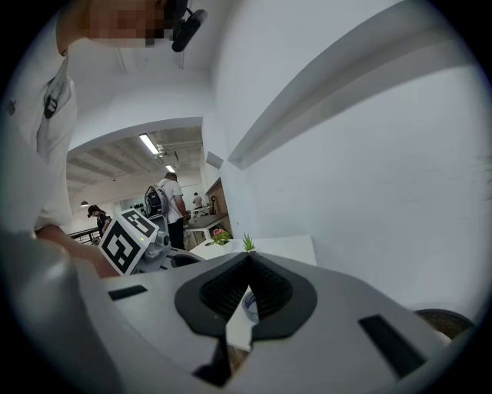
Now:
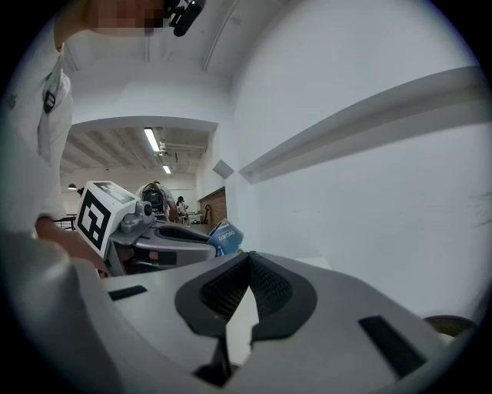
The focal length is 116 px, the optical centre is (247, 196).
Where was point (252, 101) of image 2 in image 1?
[227, 88]
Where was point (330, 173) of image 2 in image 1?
[304, 147]
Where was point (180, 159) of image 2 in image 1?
[180, 157]
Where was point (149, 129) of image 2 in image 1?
[144, 135]
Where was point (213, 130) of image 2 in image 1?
[201, 124]
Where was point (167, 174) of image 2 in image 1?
[171, 173]
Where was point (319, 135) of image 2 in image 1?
[288, 109]
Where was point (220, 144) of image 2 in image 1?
[206, 136]
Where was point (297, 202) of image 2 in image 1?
[280, 182]
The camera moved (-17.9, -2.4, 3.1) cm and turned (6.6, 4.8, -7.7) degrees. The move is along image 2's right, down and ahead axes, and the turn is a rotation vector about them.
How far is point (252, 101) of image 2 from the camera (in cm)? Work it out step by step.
Same point in image 1: (227, 88)
Lens distortion: too large to triangulate
Depth ≈ 89.9 cm
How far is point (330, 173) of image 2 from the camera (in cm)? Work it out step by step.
Same point in image 1: (304, 147)
Lens distortion: too large to triangulate
Depth ≈ 54.6 cm
